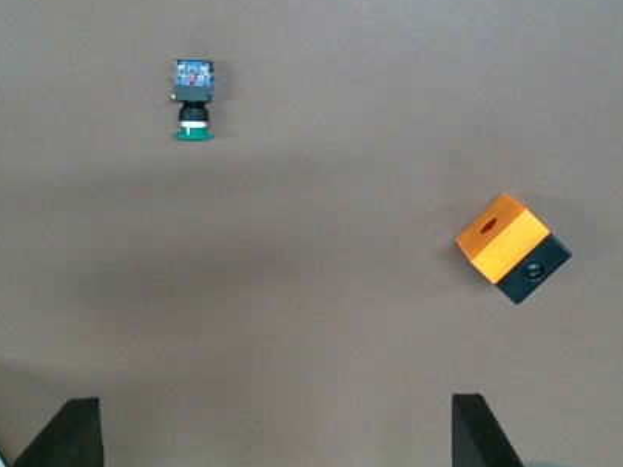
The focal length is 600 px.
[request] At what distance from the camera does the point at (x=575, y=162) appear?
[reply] 604 mm
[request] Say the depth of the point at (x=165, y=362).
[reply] 681 mm
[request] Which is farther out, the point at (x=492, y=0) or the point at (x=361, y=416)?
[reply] the point at (x=361, y=416)
